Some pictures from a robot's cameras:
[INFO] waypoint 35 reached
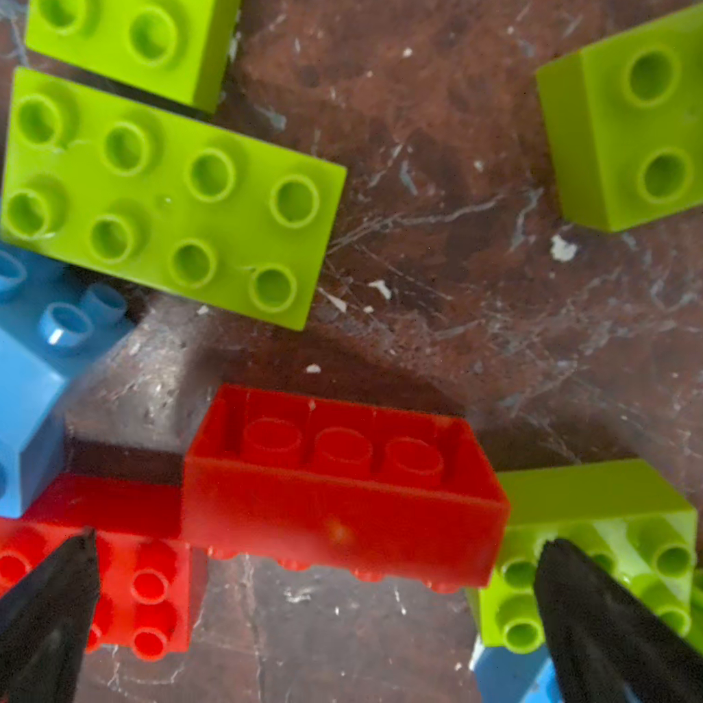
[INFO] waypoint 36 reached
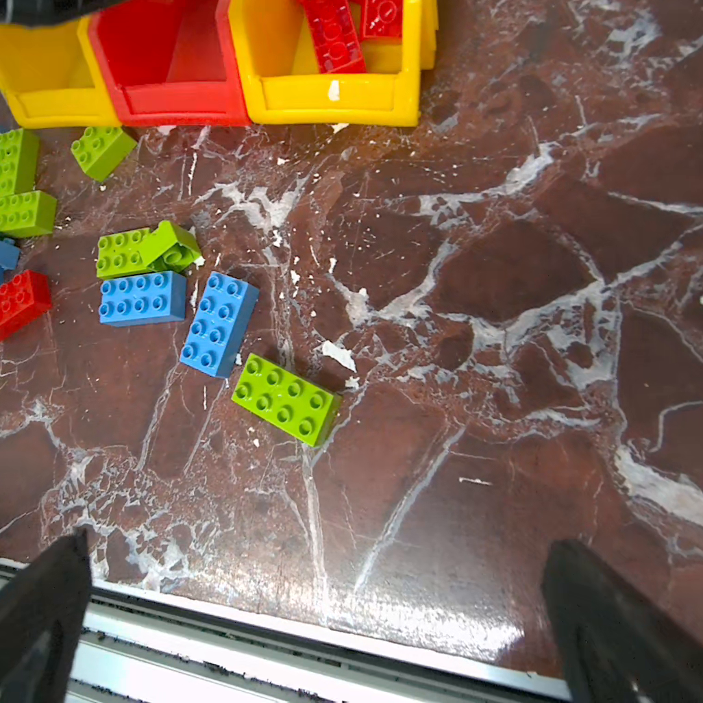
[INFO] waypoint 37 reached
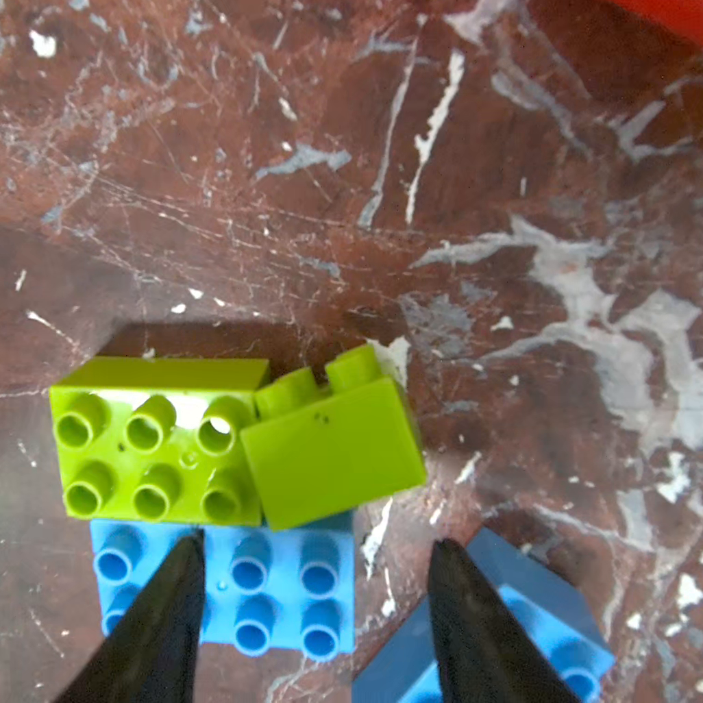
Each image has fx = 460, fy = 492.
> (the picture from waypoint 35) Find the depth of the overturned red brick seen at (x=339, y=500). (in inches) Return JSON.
{"estimate_in": 3.5}
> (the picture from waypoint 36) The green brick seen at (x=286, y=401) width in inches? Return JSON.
{"estimate_in": 1.3}
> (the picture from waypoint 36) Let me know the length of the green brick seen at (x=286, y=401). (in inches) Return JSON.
{"estimate_in": 2.6}
